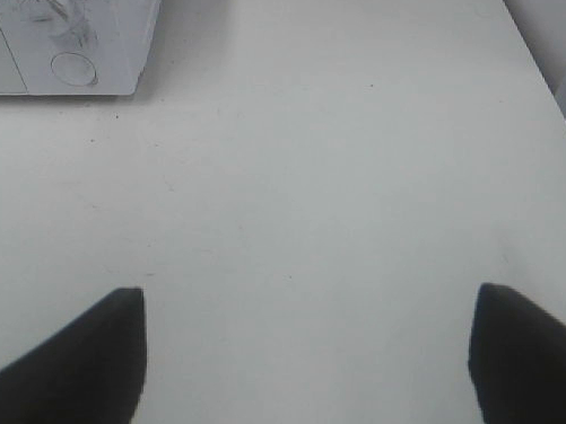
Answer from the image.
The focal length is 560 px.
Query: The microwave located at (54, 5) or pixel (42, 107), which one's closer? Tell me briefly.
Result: I'd say the microwave located at (54, 5).
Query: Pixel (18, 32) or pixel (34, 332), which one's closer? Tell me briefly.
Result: I'd say pixel (34, 332).
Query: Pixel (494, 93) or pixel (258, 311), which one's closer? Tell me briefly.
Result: I'd say pixel (258, 311).
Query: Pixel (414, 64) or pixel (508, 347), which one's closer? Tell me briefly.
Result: I'd say pixel (508, 347).
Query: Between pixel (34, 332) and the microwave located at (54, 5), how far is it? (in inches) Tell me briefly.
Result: About 9.3 inches, straight-line.
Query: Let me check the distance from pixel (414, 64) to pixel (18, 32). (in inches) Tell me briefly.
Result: They're about 14.3 inches apart.
